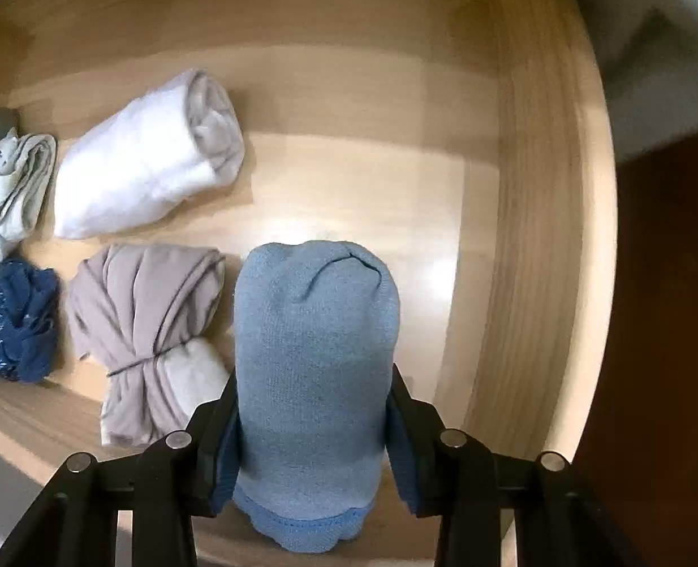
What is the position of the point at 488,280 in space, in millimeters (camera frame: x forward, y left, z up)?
(188, -80, 1)

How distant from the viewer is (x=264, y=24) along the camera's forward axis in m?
0.189

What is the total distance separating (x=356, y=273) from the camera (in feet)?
0.280

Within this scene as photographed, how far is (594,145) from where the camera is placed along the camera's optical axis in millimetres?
86

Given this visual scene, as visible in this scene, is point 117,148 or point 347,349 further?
point 117,148

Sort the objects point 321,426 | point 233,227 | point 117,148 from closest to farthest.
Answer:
1. point 321,426
2. point 117,148
3. point 233,227

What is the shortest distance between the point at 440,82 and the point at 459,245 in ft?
0.350

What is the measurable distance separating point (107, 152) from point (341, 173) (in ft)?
0.413

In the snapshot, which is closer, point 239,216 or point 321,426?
point 321,426

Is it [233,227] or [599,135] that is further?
[233,227]

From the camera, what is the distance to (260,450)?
3.28 inches

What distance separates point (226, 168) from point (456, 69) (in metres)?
0.163

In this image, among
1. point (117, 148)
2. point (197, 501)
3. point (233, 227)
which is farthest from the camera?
point (233, 227)

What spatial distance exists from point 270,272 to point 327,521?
0.250ft

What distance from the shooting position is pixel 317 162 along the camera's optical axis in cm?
18.7

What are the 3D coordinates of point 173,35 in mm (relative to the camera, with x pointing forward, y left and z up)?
(182, 122, 182)

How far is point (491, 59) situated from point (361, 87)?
0.336ft

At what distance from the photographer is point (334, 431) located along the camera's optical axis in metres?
0.084

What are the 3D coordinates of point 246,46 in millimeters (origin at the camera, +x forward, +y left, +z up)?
(187, 64, 159)

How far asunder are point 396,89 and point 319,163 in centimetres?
7.1

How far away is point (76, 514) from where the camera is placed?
0.132ft

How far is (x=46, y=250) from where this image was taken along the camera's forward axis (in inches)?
6.59

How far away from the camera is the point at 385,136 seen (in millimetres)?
190
